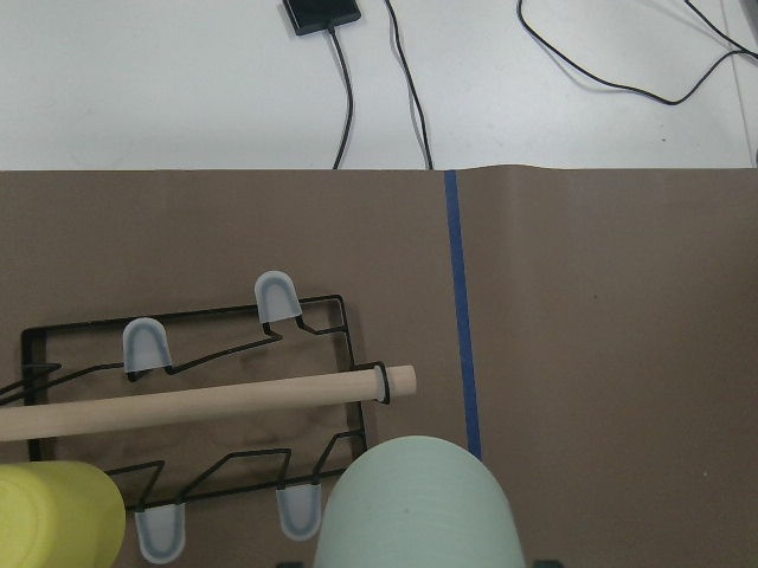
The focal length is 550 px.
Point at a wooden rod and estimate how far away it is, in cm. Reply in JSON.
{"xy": [107, 414], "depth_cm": 23.0}
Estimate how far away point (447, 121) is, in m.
0.589
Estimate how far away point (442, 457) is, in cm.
17.8
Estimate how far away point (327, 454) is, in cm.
40.9
